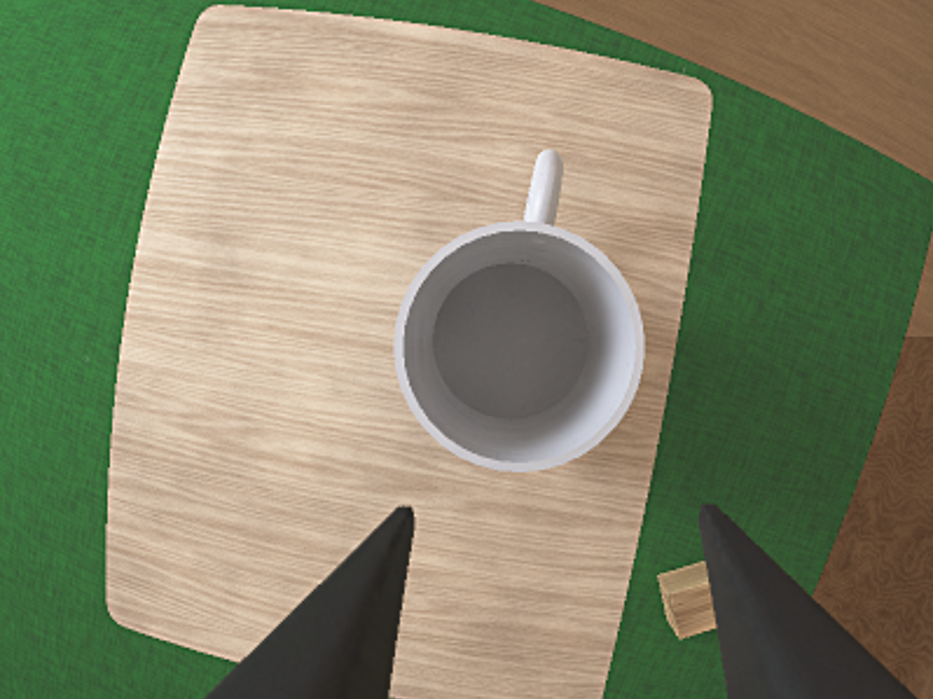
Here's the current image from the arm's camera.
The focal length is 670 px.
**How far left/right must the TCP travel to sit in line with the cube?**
Right 6 centimeters.

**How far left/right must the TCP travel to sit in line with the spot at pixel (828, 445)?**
Right 15 centimeters.

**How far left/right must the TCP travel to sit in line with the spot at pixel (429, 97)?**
Left 6 centimeters.

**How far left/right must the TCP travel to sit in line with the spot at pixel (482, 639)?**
Left 4 centimeters.

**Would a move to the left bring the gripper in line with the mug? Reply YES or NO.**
YES.

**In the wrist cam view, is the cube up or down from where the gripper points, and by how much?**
Down 17 centimeters.

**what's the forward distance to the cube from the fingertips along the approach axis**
12 centimeters.

